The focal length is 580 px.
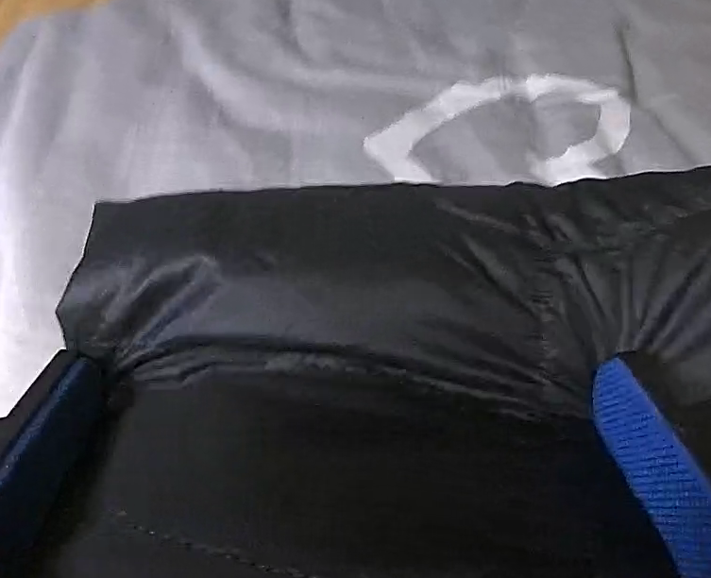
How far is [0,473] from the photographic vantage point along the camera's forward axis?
7.7 cm

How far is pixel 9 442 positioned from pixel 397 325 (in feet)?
0.264

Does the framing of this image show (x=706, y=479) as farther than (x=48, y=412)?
No

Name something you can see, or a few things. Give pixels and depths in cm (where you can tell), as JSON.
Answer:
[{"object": "black puffer jacket", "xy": [535, 242]}, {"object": "grey bed sheet", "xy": [252, 53], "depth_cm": 24.2}]

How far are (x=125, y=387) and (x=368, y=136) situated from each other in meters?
0.133

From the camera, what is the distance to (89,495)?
0.317ft

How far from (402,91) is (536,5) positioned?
13.1cm

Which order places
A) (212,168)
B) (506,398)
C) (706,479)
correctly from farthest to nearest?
(212,168)
(506,398)
(706,479)

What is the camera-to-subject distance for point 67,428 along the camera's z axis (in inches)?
3.95

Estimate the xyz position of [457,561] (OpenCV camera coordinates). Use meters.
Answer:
(0.018, 0.050, 0.096)

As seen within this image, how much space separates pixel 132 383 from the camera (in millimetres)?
123

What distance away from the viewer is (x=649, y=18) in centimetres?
29.2

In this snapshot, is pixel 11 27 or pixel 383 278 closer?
pixel 383 278

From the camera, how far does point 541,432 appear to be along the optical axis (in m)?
0.120

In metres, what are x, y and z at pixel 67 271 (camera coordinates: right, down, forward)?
(-0.086, -0.003, 0.159)

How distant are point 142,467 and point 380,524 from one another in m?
0.046

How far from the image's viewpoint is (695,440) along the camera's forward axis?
0.081m

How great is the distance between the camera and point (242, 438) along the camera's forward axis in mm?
111
